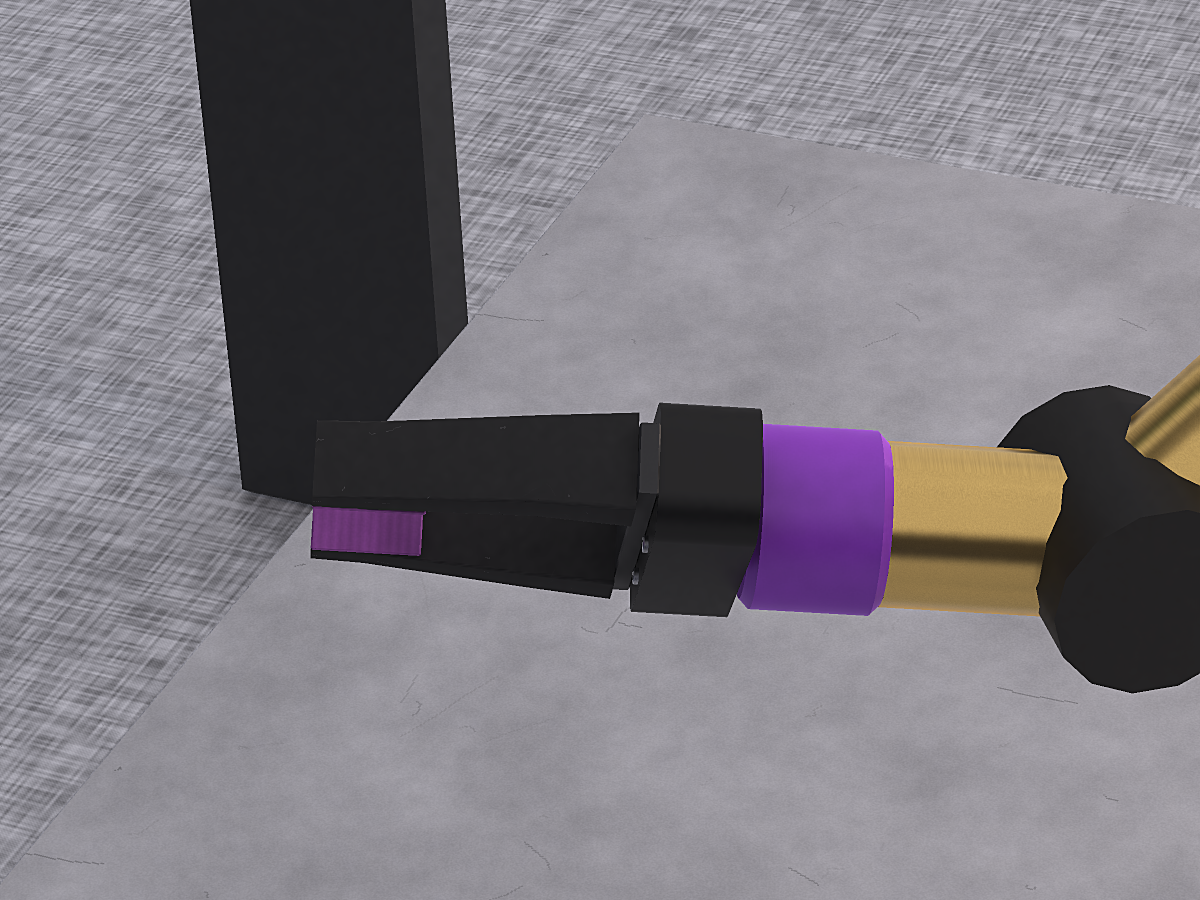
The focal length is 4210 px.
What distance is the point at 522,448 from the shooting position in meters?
1.177

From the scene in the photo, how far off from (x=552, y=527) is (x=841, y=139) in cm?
198.9

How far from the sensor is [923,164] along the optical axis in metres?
1.857

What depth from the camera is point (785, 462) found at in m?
1.201

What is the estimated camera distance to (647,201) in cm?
184.0

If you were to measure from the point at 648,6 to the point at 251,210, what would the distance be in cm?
77.6

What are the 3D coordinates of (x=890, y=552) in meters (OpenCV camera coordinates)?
(0.083, 0.029, 1.202)

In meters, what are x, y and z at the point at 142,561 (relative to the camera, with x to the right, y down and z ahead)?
(-0.302, 0.074, 2.778)

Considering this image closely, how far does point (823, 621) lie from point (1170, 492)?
1.290ft

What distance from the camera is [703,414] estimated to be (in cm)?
118.0

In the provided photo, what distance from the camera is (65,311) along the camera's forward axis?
304.8 cm

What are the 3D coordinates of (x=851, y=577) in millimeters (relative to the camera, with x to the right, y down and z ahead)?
(72, 36, 1202)

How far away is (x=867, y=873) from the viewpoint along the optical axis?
145.0cm

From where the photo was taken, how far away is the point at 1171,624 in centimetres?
120.6

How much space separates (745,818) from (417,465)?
339mm

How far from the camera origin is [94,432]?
291.2cm

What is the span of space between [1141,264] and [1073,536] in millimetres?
601

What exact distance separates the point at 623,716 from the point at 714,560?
1.126 ft
